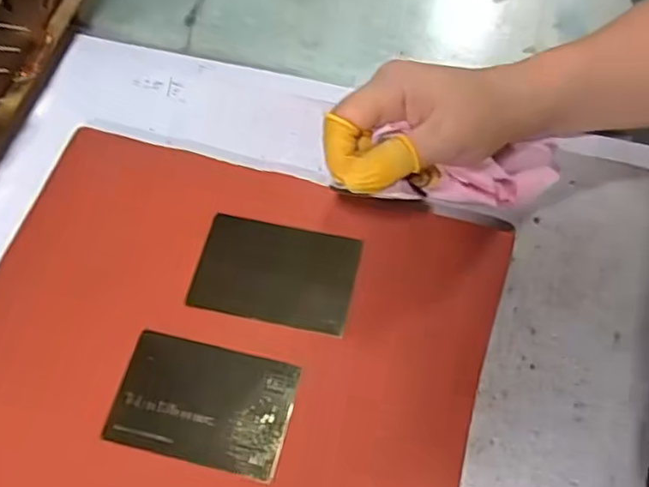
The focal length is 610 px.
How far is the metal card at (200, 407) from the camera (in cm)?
29.7
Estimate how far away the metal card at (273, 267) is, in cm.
32.6
